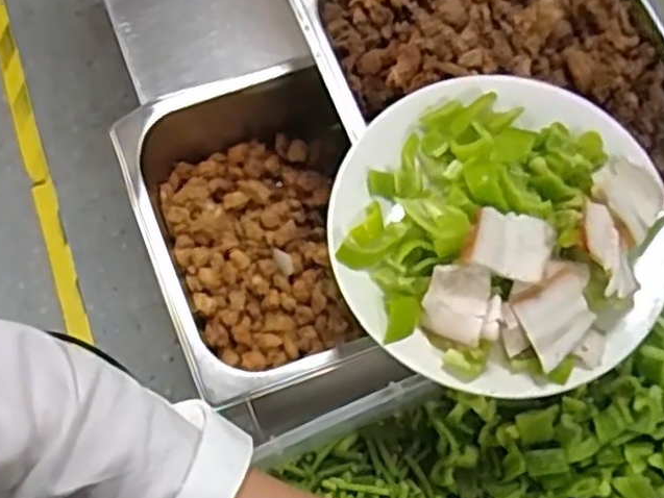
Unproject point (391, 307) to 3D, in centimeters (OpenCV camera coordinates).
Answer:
(3.7, 3.9, 48.3)

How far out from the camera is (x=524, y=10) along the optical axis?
0.563 m

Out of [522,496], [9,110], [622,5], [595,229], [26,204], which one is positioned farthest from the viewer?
[9,110]

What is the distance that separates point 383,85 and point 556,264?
19.6 centimetres

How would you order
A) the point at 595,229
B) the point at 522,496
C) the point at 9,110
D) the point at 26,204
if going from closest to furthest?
the point at 595,229 < the point at 522,496 < the point at 26,204 < the point at 9,110

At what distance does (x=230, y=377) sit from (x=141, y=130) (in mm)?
217

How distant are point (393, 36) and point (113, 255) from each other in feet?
3.482

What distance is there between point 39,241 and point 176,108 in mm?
1048

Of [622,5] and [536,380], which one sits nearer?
[536,380]

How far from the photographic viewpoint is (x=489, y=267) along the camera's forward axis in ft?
1.490

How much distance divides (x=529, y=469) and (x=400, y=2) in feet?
1.167

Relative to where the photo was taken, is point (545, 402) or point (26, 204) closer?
point (545, 402)

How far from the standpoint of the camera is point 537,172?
492mm

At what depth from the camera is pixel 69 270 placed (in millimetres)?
1522

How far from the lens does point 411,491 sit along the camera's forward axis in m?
0.547

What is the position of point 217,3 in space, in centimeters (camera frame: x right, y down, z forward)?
(-12.2, -25.1, 80.1)

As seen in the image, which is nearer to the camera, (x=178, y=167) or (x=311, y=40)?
(x=311, y=40)

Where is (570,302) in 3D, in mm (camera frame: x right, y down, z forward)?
(142, 34, 471)

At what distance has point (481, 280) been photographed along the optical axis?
459 millimetres

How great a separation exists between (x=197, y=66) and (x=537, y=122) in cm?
39.2

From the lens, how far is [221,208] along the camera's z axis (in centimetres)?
65.0

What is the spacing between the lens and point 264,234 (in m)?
0.647

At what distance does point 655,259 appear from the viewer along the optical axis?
1.683 ft
